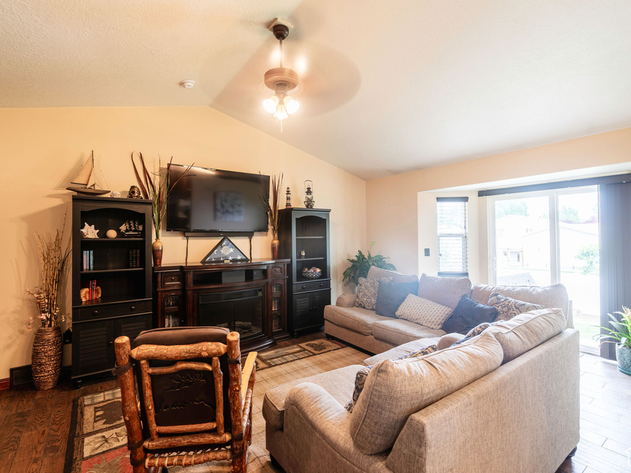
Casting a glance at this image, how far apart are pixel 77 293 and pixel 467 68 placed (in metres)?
3.94

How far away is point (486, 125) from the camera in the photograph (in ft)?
10.9

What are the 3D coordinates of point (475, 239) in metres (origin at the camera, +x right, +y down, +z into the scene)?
(2.41, 0.05, 4.85)

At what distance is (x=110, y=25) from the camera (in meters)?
2.10

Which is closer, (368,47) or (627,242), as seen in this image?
(368,47)

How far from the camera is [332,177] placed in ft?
17.0

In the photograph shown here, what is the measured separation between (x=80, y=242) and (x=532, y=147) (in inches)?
191

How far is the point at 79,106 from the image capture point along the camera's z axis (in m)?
3.16

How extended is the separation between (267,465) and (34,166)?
3.39 m

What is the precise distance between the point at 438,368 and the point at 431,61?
238 centimetres

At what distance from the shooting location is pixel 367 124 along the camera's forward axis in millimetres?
3708

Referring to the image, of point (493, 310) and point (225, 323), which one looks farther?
point (225, 323)

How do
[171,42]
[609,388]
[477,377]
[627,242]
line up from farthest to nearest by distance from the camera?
[627,242] > [609,388] > [171,42] > [477,377]

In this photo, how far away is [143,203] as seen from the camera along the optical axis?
3122mm

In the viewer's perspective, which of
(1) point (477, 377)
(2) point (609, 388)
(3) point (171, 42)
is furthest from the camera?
(2) point (609, 388)

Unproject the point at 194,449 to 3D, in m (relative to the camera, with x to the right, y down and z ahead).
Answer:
(-0.57, 1.00, 1.44)

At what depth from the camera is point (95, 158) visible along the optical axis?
3236mm

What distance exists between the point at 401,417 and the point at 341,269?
4.15 meters

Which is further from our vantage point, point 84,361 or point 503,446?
point 84,361

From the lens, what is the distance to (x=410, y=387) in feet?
3.66

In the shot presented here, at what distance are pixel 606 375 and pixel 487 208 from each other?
7.79 ft

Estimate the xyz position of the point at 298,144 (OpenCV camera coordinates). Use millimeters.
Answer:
(-259, -1379, 4664)

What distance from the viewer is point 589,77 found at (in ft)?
8.18
